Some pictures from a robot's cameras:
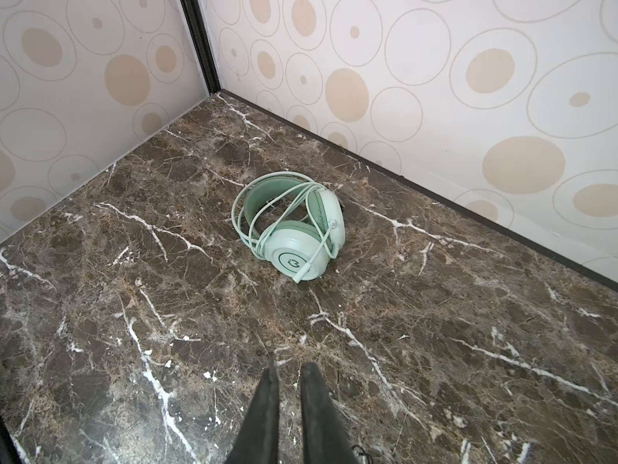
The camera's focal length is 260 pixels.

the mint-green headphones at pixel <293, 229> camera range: 38.1 centimeters.
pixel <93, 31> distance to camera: 49.6 centimeters.
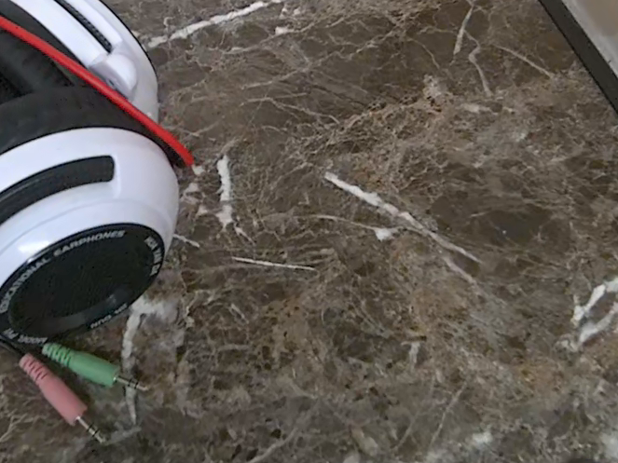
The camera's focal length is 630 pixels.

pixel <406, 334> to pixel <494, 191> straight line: 9.2 centimeters.
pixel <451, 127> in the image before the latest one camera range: 47.6 centimeters.
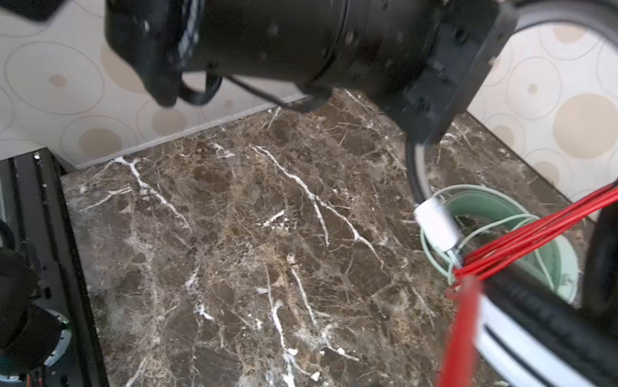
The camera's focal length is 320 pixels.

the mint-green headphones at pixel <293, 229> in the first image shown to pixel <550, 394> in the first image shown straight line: 40.1 centimeters.
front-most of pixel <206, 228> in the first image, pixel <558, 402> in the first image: Pixel <558, 402> in the first image.
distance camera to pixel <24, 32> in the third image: 49.7 centimeters.
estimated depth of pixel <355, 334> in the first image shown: 40.6 centimeters.
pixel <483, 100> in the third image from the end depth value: 42.1 centimeters.
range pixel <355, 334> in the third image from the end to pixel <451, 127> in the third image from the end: 37.2 centimeters.
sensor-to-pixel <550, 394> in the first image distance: 37.4 centimeters.
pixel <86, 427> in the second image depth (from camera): 25.5 centimeters.
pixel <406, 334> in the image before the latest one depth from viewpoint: 29.6 centimeters.
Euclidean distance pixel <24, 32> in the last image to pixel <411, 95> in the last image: 54.9 centimeters.
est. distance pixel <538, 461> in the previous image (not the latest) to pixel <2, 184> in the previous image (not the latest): 23.0 centimeters.
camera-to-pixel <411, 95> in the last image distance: 15.6 centimeters.
